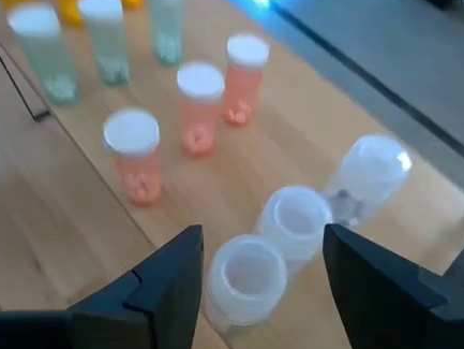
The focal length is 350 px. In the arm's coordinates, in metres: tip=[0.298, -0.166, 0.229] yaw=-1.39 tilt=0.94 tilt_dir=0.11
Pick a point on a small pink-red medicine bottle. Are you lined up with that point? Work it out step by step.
Small pink-red medicine bottle: at (199, 76)
Spot straight below the gripper: (251, 277)
Gap right in the image ≈ -0.029 m
Gap up in the image ≈ 0.110 m
Image right, in the arm's axes = (cos(yaw), sin(yaw)) = (cos(-1.39), sin(-1.39)) = (0.180, -0.984)
Image up, in the arm's axes = (-sin(yaw), cos(yaw)) = (0.984, 0.180)
Move = gap right * image right + gap up * image up = -0.029 * (0.180, -0.984) + 0.110 * (0.984, 0.180) = (0.103, 0.048) m
Target = tip + move = (0.298, -0.166) + (0.103, 0.048) = (0.401, -0.118) m
Length of the move = sqrt(0.103^2 + 0.048^2) = 0.114 m
Lined up (within 0.02 m)? 0.114 >= 0.02, so no
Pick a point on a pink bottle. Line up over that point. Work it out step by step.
Pink bottle: at (247, 47)
Spot straight below the gripper: (251, 277)
Gap right in the image ≈ -0.002 m
Gap up in the image ≈ 0.140 m
Image right, in the arm's axes = (cos(yaw), sin(yaw)) = (cos(-1.39), sin(-1.39)) = (0.180, -0.984)
Image up, in the arm's axes = (-sin(yaw), cos(yaw)) = (0.984, 0.180)
Move = gap right * image right + gap up * image up = -0.002 * (0.180, -0.984) + 0.140 * (0.984, 0.180) = (0.137, 0.027) m
Target = tip + move = (0.298, -0.166) + (0.137, 0.027) = (0.435, -0.139) m
Length of the move = sqrt(0.137^2 + 0.027^2) = 0.140 m
Lined up already (within 0.02 m)? 0.140 >= 0.02, so no
